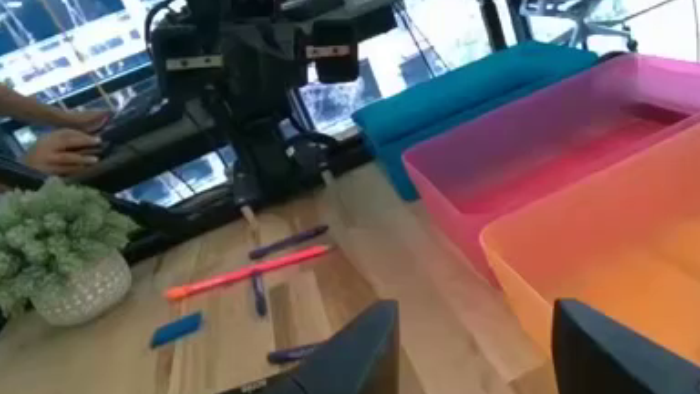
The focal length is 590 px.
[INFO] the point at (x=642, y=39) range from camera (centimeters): 344.0
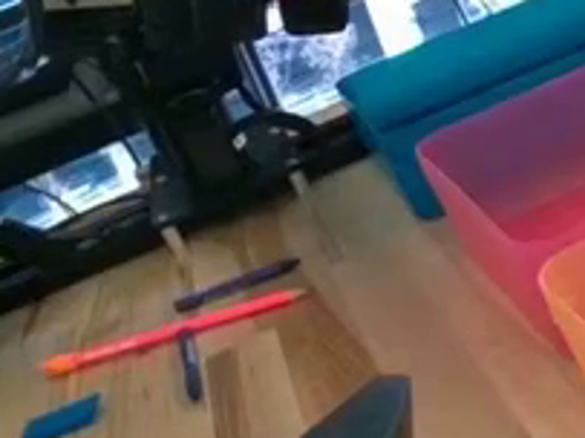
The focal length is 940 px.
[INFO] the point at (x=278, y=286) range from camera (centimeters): 62.0
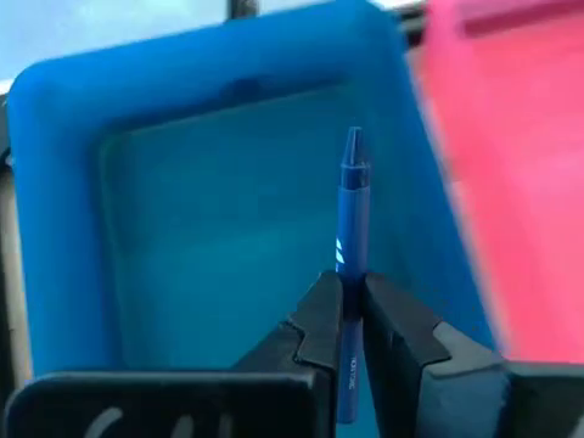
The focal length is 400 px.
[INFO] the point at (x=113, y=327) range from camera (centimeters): 22.2
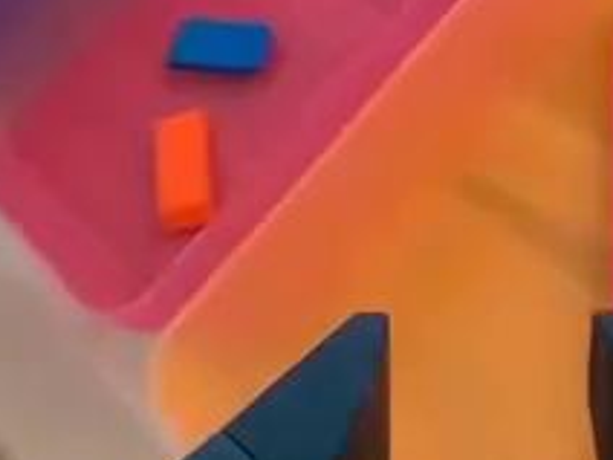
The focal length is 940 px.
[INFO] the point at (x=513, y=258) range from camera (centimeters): 31.6
